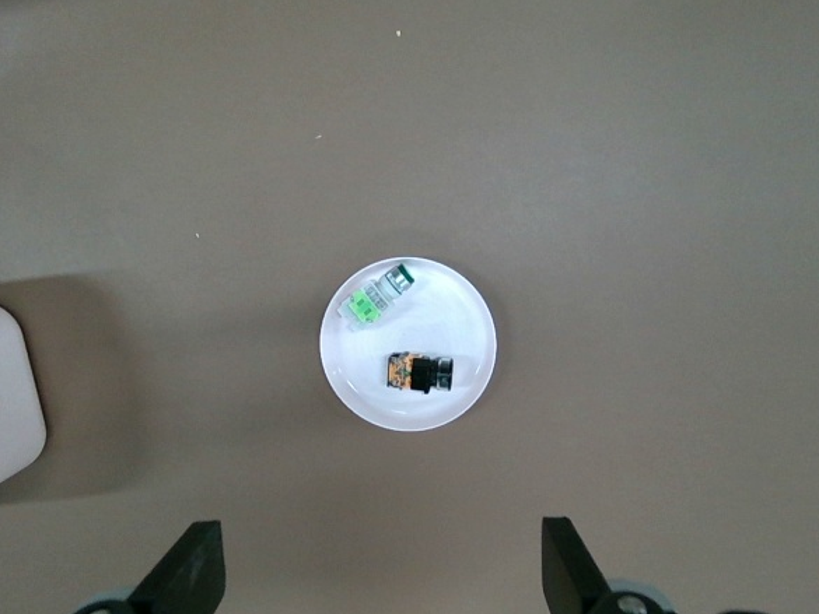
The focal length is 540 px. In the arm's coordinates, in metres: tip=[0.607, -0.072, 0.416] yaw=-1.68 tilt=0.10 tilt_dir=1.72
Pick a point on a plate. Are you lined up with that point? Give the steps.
Plate: at (440, 316)
Where the gripper would land: (439, 334)
Offset right in the picture ≈ 0.001 m
Offset up in the picture ≈ 0.019 m
Picture right, in the arm's axes = (cos(yaw), sin(yaw)) = (cos(-1.68), sin(-1.68)) = (-0.109, -0.994)
Picture up, in the arm's axes = (-sin(yaw), cos(yaw)) = (0.994, -0.109)
Move = offset right × picture right + offset up × picture up = 0.001 × (-0.109, -0.994) + 0.019 × (0.994, -0.109) = (0.019, -0.003) m
Target = tip + move = (0.607, -0.072) + (0.019, -0.003) = (0.626, -0.075) m
Length of the move = √(0.019² + (-0.003)²) = 0.019 m
Lined up (within 0.02 m)? 0.019 < 0.02, so yes
